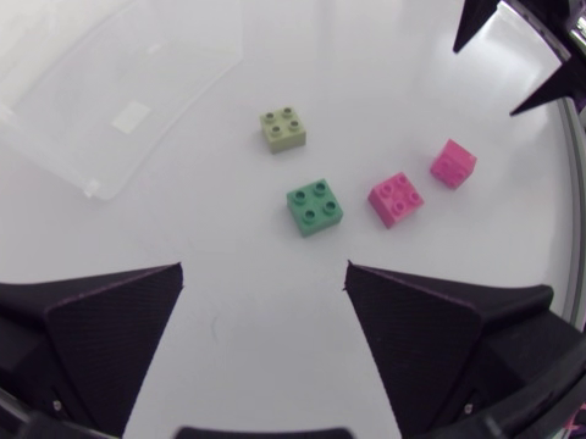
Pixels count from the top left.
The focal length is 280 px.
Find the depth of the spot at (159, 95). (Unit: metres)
0.264 meters

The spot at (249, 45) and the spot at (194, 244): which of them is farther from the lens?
the spot at (249, 45)

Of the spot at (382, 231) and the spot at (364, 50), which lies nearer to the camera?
the spot at (382, 231)

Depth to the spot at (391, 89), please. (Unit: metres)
0.260 meters

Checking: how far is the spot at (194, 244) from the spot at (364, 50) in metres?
0.291 meters

